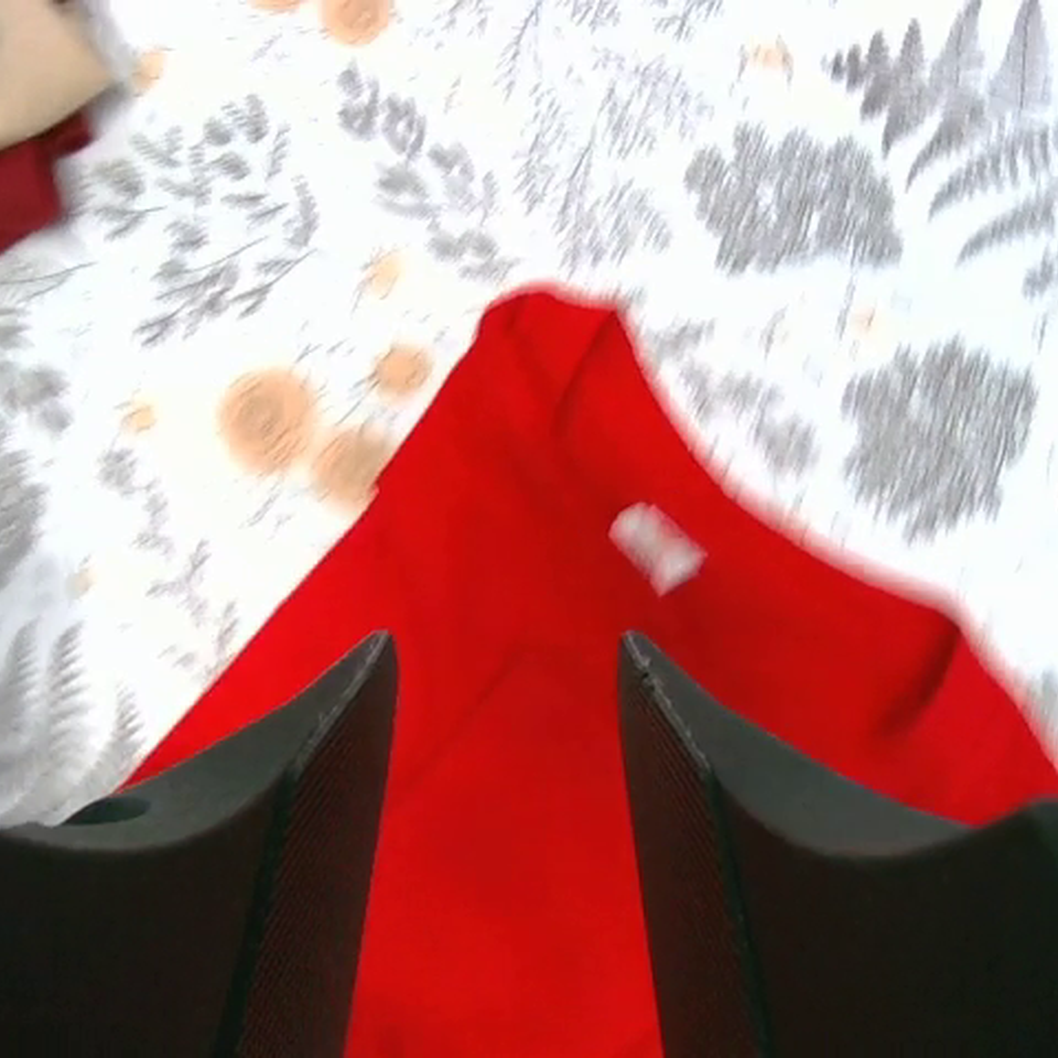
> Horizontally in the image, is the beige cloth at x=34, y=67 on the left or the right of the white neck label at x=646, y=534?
left
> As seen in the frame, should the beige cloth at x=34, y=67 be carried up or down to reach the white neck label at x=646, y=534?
down
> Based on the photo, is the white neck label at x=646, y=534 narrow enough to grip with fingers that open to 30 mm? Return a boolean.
true
